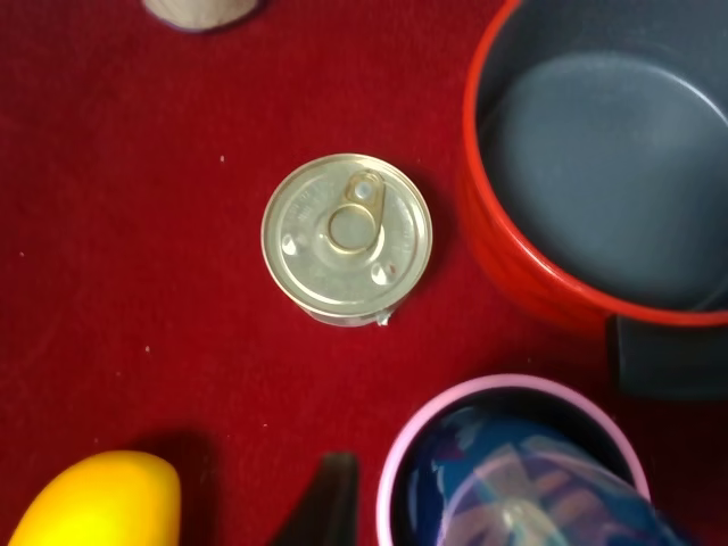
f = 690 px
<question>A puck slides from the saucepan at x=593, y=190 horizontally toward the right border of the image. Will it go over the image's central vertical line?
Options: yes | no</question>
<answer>no</answer>
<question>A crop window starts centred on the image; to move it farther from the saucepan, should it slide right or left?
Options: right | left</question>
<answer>left</answer>
